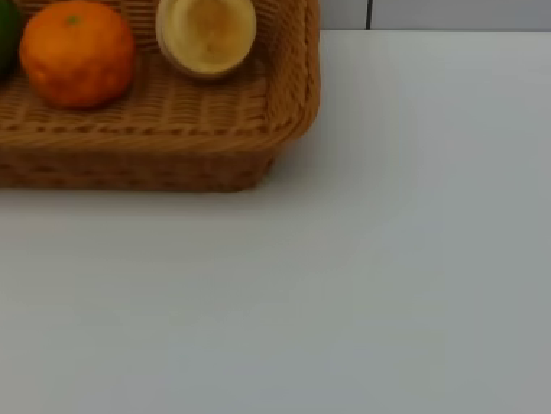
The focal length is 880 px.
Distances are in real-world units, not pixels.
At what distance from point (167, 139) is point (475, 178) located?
0.217 m

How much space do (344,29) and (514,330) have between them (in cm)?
34.3

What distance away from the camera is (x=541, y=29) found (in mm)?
766

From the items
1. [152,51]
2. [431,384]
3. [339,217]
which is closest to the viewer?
[431,384]

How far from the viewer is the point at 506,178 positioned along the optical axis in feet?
2.012

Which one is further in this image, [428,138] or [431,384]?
[428,138]

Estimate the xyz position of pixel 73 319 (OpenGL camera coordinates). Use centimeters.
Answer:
(-11.8, -6.5, -51.0)

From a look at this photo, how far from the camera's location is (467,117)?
0.664 meters

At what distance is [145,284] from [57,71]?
17.7cm

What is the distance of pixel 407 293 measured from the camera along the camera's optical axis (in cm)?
53.2

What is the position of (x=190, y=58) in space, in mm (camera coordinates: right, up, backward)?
(-62, 108, -651)

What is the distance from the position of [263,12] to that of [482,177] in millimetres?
220

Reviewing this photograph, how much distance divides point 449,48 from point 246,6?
181 mm

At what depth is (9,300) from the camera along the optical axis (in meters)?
0.519

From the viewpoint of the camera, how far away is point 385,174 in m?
0.614

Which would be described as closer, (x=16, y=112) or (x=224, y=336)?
(x=224, y=336)

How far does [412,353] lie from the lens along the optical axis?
496 mm

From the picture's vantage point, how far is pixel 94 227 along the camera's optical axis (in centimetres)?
56.7

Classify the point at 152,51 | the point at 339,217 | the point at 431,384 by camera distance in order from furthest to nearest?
the point at 152,51
the point at 339,217
the point at 431,384

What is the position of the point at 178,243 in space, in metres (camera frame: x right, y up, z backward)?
(-0.062, -0.023, -0.559)

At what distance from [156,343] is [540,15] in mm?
454

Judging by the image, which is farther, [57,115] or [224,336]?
[57,115]

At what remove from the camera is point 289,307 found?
52.0 centimetres
